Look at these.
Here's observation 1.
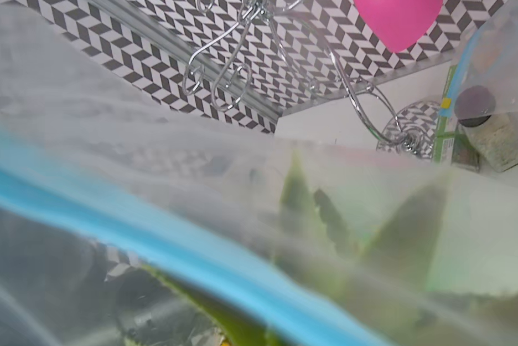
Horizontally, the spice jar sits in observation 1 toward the right.
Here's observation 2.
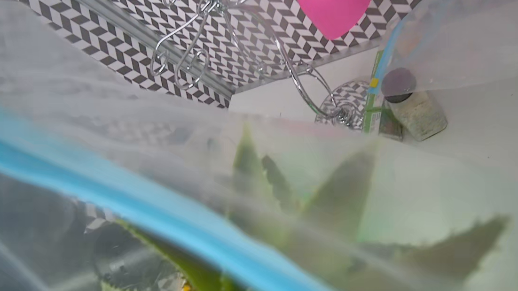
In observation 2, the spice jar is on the right.
